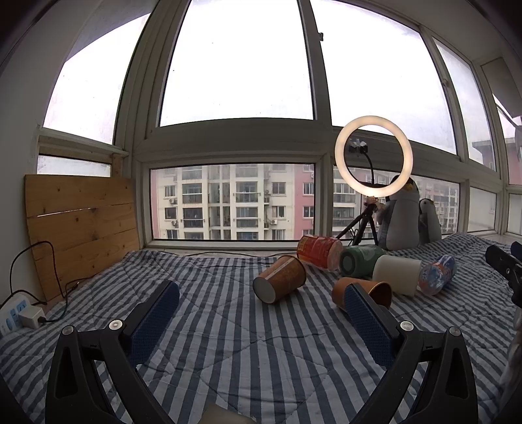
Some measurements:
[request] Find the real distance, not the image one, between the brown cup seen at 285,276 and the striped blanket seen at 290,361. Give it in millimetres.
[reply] 163 mm
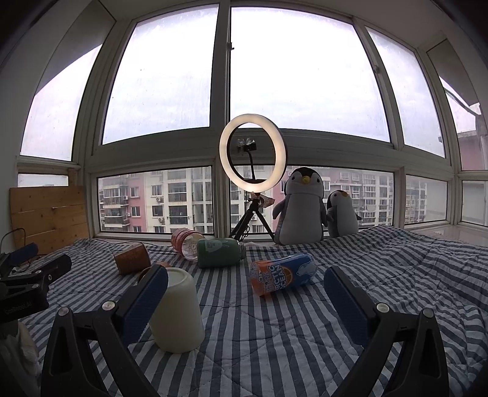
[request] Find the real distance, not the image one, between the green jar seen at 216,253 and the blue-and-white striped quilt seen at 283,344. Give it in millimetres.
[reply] 296 mm
